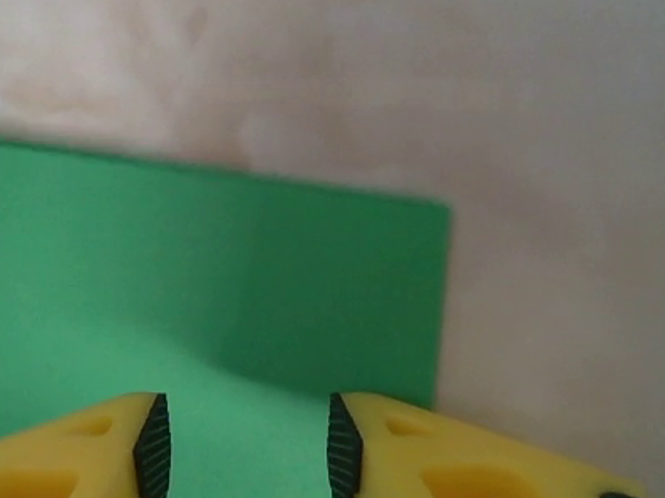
According to the wrist camera, the green paper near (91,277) sits relative to the claw's center line at 0.6 centimetres up.
The lateral shift required before the jaws line up with the green paper is 2.8 centimetres to the left.
Depth-wise, along the approach, the green paper lies in front of the fingers by 2.8 centimetres.
